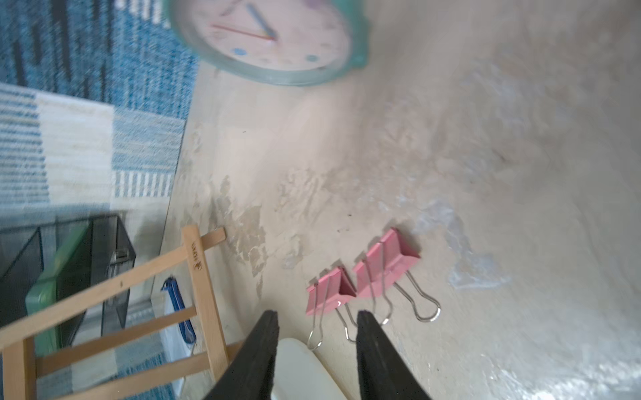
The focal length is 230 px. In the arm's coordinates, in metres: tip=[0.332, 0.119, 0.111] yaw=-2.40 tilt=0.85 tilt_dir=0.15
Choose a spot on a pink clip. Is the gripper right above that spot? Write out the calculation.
Pink clip: pixel (335, 290)
Where the gripper would land: (403, 272)
Error right in the picture ≈ -0.055 m
Error up in the picture ≈ -0.026 m
Picture right, in the arm's axes = (cos(yaw), sin(yaw)) = (cos(-2.40), sin(-2.40)) = (-0.737, -0.675)
Picture up, in the arm's axes = (-sin(yaw), cos(yaw)) = (0.675, -0.737)
Move = error right × picture right + error up × picture up = -0.055 × (-0.737, -0.675) + (-0.026) × (0.675, -0.737) = (0.023, 0.056) m
Goal = tip + move = (0.332, 0.119) + (0.023, 0.056) = (0.355, 0.175) m
Distance to move = √(0.023² + 0.056²) = 0.061 m
Lined up (within 0.02 m)? 0.061 ≥ 0.02, so no
